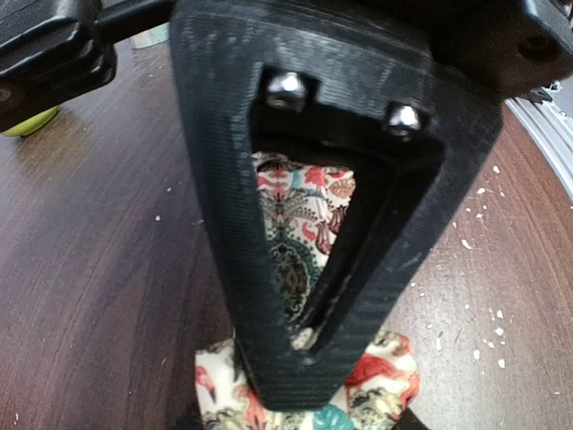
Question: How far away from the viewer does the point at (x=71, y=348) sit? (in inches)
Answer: 4.1 in

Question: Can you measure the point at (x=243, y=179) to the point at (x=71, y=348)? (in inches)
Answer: 5.1 in

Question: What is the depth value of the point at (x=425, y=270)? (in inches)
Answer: 5.1 in

